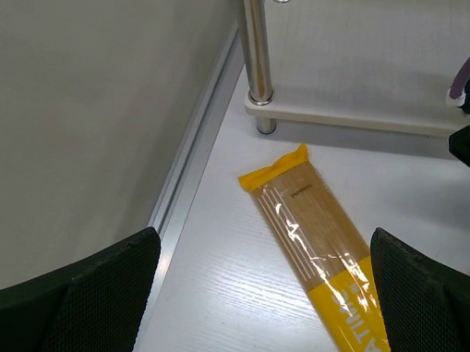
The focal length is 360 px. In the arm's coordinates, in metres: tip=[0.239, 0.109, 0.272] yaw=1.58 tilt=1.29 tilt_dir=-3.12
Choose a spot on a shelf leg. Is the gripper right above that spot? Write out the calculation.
Shelf leg: at (254, 42)
Where the gripper would land: (282, 306)
Offset right in the image ~ -0.021 m
Offset up in the image ~ 0.211 m
Image right, in the arm's axes = (cos(yaw), sin(yaw)) = (cos(1.58), sin(1.58)) = (-0.009, 1.000)
Image up, in the arm's axes = (-sin(yaw), cos(yaw)) = (-1.000, -0.009)
Move = offset right * image right + offset up * image up = -0.021 * (-0.009, 1.000) + 0.211 * (-1.000, -0.009) = (-0.211, -0.023) m
Goal = tip + move = (0.239, 0.109) + (-0.211, -0.023) = (0.028, 0.086) m
Length of the move = sqrt((-0.211)**2 + (-0.023)**2) = 0.212 m
Lined up (within 0.02 m)? 0.212 >= 0.02, so no
